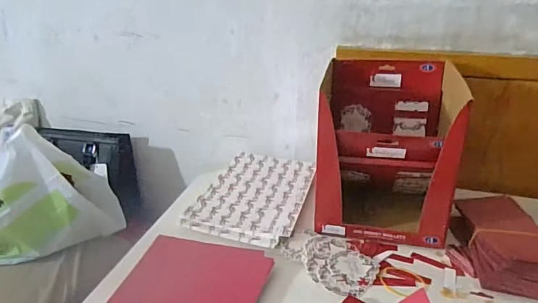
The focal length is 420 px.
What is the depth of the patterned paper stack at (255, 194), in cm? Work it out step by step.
Edge pixels: (187, 207), (292, 231)
True span: about 20.1 cm
Span in the image = sqrt((292 - 187)^2 + (231 - 207)^2) = 108 px
Depth = focal length * true span / span in the image = 420 * 20.1 / 108 = 78.2 cm
